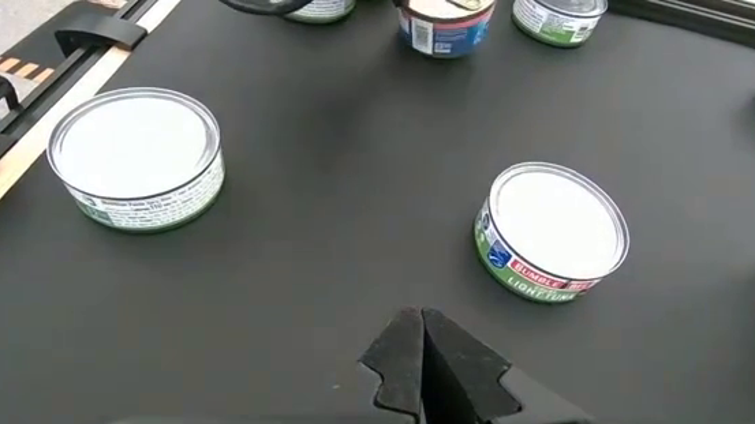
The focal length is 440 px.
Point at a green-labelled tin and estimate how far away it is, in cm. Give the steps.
Location: (560, 21)
Edges: (515, 23), (595, 23)
Apparent span = 595 - 515 = 80 px
Actual span ≈ 7.5 cm
Distance from the camera = focal length * actual span / apparent span = 440 * 7.5 / 80 = 41.2 cm
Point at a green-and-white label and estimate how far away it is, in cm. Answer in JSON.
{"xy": [138, 216], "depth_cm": 23.0}
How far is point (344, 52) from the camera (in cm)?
36.7
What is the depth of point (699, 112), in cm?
40.5
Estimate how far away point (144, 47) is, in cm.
32.9
